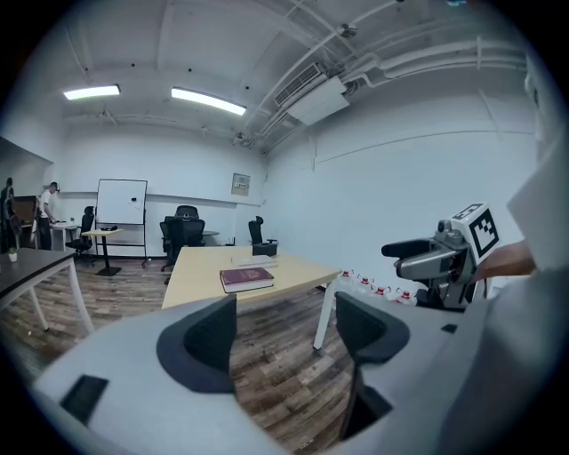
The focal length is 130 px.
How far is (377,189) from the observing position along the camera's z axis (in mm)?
1405

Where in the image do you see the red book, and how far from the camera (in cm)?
(247, 279), 53.9 cm

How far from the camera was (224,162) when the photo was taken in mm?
2970

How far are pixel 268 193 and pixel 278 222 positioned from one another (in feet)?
3.060

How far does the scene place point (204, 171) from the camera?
2.740 meters

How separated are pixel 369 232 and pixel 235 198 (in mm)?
3007

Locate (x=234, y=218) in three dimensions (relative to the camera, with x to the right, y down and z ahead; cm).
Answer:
(-131.3, -29.2, 336.2)

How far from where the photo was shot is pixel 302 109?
1.684 m

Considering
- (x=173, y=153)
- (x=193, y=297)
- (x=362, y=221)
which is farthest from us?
(x=173, y=153)

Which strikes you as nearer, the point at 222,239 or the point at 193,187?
the point at 193,187

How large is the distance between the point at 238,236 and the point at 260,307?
89.02 inches

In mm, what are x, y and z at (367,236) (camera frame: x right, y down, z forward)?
(1029, 93, 1503)

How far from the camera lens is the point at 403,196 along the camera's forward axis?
1164 millimetres

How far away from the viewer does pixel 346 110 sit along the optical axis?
164.9cm

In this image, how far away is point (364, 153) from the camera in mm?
1500

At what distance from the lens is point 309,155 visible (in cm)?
230.7

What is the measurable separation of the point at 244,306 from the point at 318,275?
1.571ft

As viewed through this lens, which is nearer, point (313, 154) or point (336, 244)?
point (336, 244)
